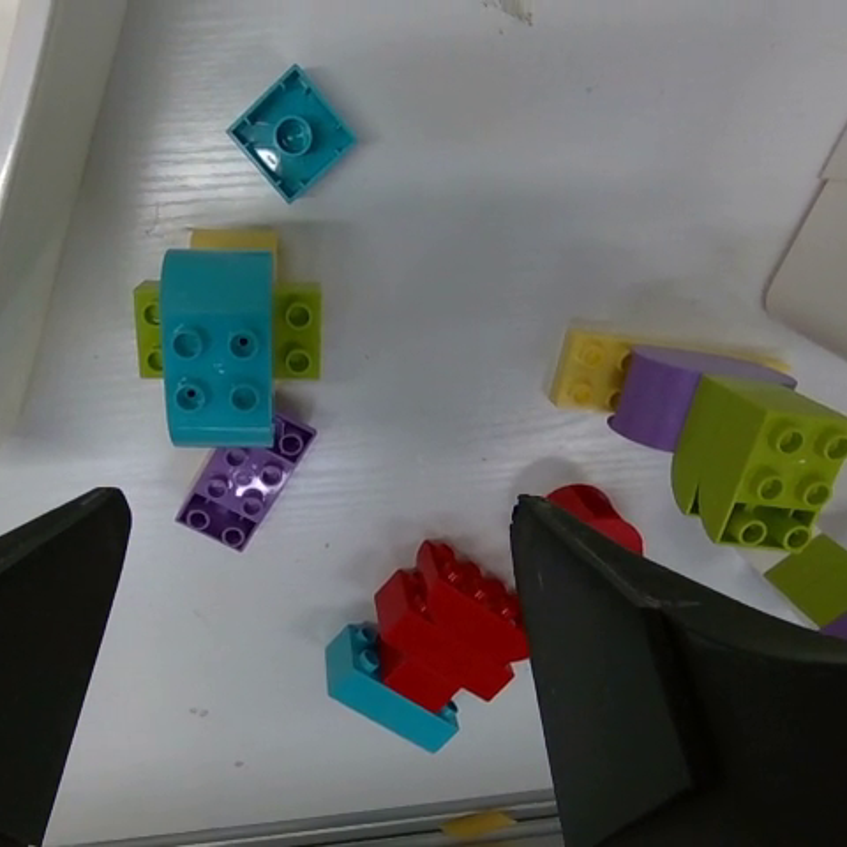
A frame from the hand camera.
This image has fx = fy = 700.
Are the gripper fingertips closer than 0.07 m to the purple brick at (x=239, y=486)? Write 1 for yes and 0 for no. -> 0
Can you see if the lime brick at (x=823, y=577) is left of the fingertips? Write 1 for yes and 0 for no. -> 0
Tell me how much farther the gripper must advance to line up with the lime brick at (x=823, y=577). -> Looks like 0.056 m.
